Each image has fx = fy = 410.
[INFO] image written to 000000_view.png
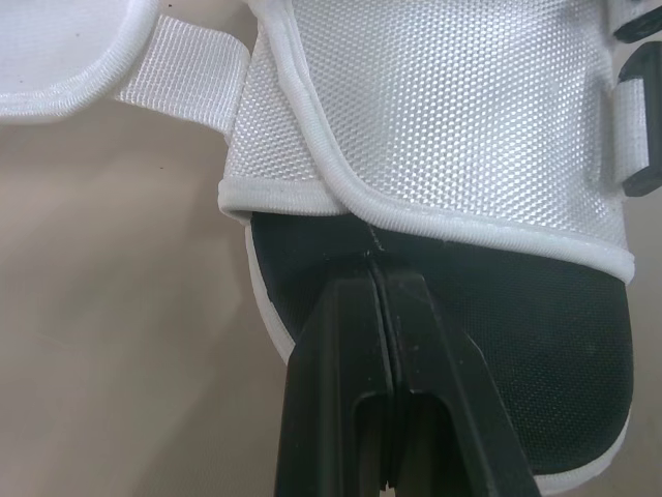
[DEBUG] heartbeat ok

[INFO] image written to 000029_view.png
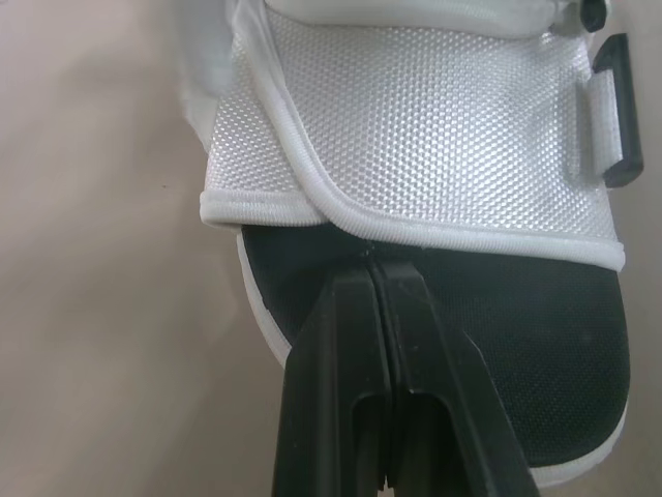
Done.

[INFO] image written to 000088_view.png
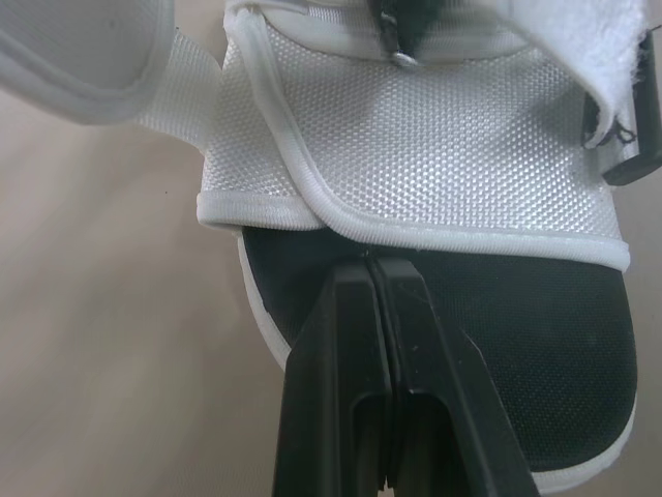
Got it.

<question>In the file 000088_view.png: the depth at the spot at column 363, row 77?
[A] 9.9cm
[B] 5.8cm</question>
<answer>A</answer>
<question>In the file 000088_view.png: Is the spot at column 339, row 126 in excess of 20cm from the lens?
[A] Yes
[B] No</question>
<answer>B</answer>
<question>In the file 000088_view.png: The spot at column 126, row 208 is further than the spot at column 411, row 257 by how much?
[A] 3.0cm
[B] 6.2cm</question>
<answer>A</answer>
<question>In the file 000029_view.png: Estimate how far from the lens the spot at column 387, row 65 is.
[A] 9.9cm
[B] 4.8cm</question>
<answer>A</answer>
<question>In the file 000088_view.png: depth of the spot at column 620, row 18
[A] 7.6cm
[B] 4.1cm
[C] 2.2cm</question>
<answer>A</answer>
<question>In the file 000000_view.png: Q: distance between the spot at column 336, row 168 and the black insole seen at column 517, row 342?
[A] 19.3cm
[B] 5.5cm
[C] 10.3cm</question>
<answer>B</answer>
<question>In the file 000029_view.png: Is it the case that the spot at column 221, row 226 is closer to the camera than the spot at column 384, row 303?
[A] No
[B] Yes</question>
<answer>A</answer>
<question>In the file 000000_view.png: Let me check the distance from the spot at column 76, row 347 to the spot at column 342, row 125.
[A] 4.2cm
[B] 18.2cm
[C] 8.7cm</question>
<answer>C</answer>
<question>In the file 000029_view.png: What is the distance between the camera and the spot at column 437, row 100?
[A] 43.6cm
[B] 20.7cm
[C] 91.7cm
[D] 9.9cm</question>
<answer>D</answer>
